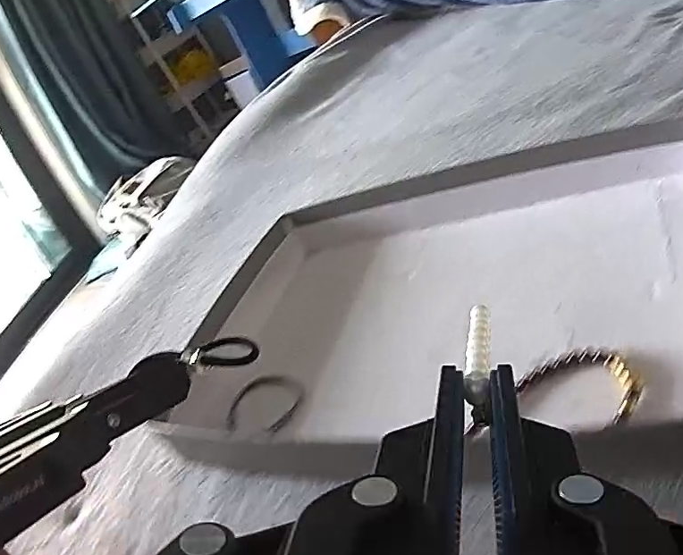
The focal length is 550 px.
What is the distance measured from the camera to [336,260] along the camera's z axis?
1.254 feet

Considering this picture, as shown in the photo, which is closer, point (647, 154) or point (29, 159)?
point (647, 154)

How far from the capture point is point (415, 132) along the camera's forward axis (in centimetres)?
51.0

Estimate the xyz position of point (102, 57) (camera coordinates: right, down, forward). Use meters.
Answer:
(-0.973, -0.814, 1.883)

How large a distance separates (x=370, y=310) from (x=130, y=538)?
194 millimetres

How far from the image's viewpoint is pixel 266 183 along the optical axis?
586 mm

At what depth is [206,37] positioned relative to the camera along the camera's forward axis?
2.150m

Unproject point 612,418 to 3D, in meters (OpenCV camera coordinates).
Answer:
(0.099, 0.054, 0.183)

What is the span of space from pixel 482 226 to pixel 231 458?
19.7 cm

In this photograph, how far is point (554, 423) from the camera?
0.197 meters

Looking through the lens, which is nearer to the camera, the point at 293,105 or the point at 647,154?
the point at 647,154

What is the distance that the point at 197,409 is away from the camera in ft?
0.995

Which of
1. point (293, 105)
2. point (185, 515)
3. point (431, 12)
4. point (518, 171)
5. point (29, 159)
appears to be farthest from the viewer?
point (29, 159)

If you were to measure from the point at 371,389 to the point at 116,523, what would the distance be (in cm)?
17.7

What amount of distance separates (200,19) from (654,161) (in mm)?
1740

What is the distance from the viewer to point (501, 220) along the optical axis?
32.0 cm

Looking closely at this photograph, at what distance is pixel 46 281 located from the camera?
1962mm

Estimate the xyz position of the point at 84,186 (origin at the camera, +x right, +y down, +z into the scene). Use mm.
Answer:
(-1000, -325, 1928)

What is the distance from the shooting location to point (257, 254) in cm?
37.7

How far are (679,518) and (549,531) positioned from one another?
0.111m

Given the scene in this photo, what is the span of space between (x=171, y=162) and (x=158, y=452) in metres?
1.580

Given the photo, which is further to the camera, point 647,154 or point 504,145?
point 504,145

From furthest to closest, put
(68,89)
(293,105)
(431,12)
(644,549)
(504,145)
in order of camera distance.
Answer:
(68,89) > (431,12) > (293,105) > (504,145) > (644,549)
